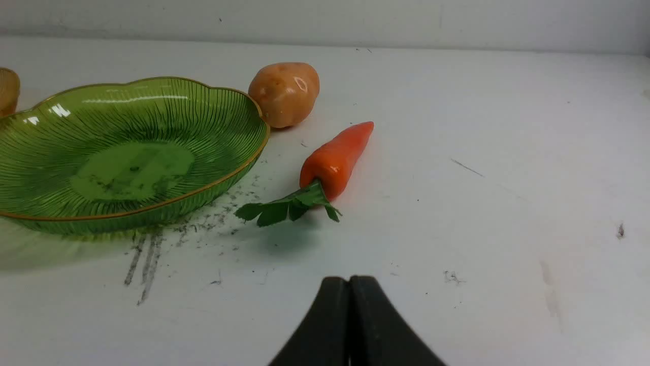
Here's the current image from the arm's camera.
(1) Range to the point at (365, 174)?
Options: 23.4 cm | 43.2 cm | 12.6 cm
Solution: 43.2 cm
(2) Range to the point at (226, 202)?
Options: 112.0 cm | 39.3 cm | 23.3 cm | 66.3 cm
Solution: 39.3 cm
(3) Range to the point at (316, 352)?
Options: 5.1 cm | 8.0 cm
Solution: 8.0 cm
(4) Range to the point at (497, 166)?
Options: 22.7 cm | 44.9 cm | 175.3 cm | 88.7 cm
Solution: 44.9 cm
